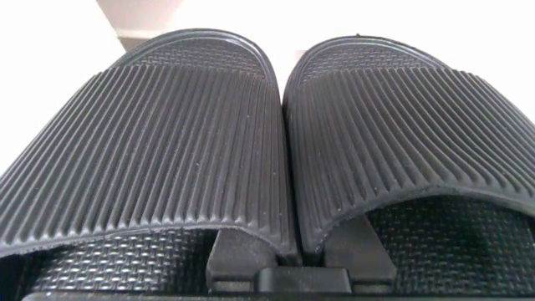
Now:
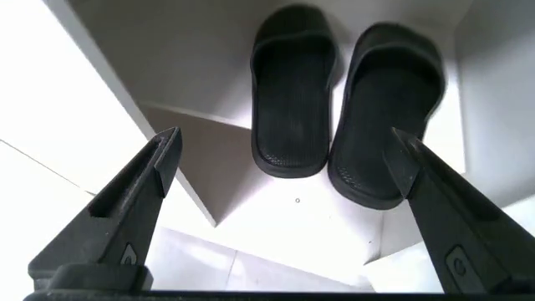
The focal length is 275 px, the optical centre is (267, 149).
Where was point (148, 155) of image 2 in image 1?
on the gripper
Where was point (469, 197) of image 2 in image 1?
on the gripper
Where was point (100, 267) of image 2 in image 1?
on the gripper
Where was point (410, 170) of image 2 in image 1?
on the gripper
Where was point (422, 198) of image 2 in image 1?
on the gripper
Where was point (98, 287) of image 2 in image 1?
on the gripper
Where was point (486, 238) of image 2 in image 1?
on the gripper
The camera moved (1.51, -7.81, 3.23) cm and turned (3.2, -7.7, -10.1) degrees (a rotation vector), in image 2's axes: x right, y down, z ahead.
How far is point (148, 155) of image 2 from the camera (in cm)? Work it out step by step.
Match in image 1: it moves with the camera, so can't triangulate
Depth by eye: about 10.5 cm
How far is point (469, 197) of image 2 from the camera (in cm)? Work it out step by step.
Match in image 1: it moves with the camera, so can't triangulate
Depth by eye: about 8.5 cm
